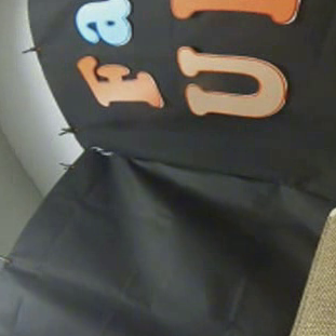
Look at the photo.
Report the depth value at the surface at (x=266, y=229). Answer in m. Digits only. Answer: 0.885
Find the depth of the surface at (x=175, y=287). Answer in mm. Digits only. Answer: 830
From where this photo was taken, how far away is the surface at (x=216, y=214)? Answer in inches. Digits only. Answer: 36.5
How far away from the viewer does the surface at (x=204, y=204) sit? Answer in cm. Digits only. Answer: 94.3
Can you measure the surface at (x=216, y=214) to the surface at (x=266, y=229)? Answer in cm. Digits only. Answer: 14.1
